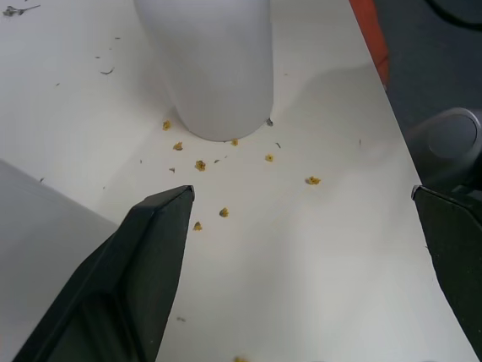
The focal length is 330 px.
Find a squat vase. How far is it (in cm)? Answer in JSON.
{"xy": [207, 53], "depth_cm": 17.6}
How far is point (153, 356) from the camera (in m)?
0.070
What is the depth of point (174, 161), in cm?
23.8
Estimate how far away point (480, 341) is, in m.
0.072
